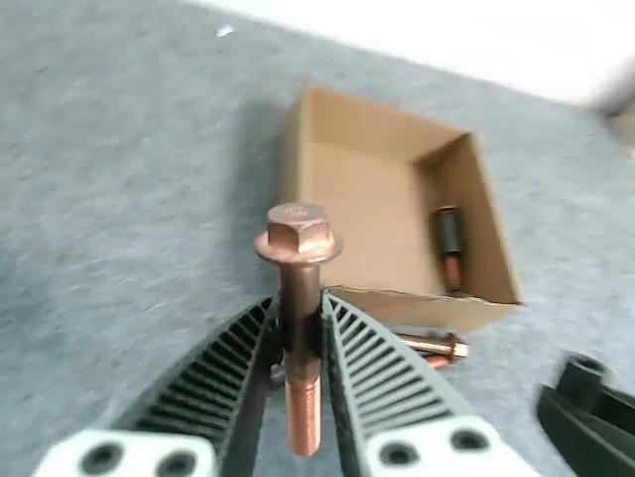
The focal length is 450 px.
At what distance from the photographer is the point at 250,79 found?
15.26 inches

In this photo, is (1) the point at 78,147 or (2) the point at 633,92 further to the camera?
(2) the point at 633,92

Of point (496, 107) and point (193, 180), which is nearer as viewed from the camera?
point (193, 180)

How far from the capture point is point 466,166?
1.259 feet

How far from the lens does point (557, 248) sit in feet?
1.297

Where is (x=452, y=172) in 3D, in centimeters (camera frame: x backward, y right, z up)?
(-39.7, 11.9, 5.8)

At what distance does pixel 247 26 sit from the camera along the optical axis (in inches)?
16.64

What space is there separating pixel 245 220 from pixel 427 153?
0.171 m

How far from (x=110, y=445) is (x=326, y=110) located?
11.81 inches

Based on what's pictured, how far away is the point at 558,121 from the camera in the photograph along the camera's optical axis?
506 millimetres

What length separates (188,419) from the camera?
0.083 metres

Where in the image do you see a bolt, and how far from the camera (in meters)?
[299, 243], 0.101 meters

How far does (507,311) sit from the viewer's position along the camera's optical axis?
28.6 centimetres

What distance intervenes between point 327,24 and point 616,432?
0.411 m

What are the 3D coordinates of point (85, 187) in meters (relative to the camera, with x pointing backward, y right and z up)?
(-0.287, -0.148, 0.032)

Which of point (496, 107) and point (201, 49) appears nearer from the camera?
point (201, 49)

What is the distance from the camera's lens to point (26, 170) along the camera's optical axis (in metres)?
0.280

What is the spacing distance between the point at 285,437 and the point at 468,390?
0.420ft
